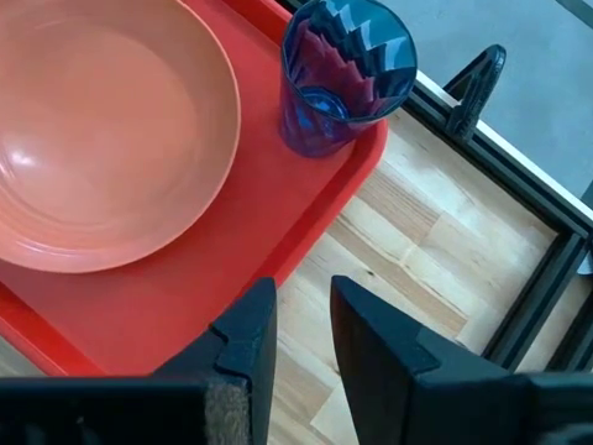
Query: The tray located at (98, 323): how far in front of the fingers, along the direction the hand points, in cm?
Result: Roughly 17.9cm ahead of the tips.
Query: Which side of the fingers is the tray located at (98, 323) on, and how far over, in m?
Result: Probably 0.150m to the left.
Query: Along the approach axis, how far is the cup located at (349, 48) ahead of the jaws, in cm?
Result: Around 22.3cm forward.
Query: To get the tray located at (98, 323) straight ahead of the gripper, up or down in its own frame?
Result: The gripper should go down.
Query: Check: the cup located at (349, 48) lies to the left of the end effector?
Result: no
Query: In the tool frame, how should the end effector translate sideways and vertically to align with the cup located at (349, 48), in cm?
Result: The gripper should go 4.7cm to the right and 7.3cm up.
